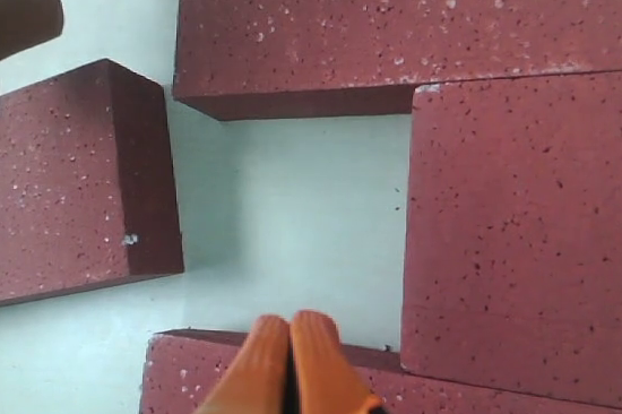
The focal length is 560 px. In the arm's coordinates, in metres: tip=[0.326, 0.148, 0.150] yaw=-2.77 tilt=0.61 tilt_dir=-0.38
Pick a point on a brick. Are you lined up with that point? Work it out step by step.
Brick: at (55, 191)
Where the gripper would land, going straight down: (416, 300)
Offset right in the image ≈ -0.169 m
Offset up in the image ≈ 0.042 m
Image right, in the arm's axes = (cos(yaw), sin(yaw)) = (cos(-2.77), sin(-2.77)) = (-0.932, -0.363)
Image up, in the arm's axes = (-sin(yaw), cos(yaw)) = (0.363, -0.932)
Move = offset right × image right + offset up × image up = -0.169 × (-0.932, -0.363) + 0.042 × (0.363, -0.932) = (0.173, 0.022) m
New position = tip + move = (0.326, 0.148) + (0.173, 0.022) = (0.499, 0.170) m
Length of the move = √(0.173² + 0.022²) = 0.174 m
Lined up (within 0.02 m)? 0.174 ≥ 0.02, so no
